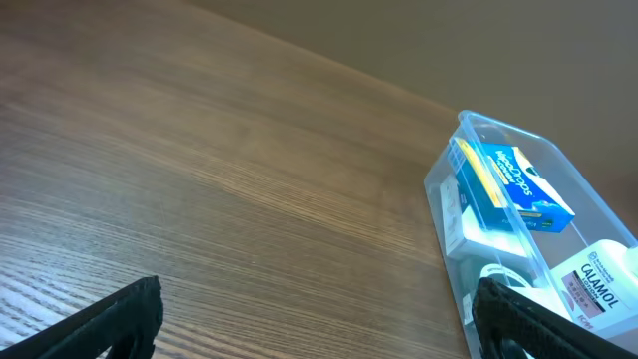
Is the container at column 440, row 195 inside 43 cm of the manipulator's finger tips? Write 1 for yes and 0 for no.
1

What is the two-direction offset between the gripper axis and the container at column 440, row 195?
right 13.6 cm, down 10.4 cm

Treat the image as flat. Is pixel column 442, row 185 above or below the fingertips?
above

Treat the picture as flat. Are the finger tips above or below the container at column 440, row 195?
below

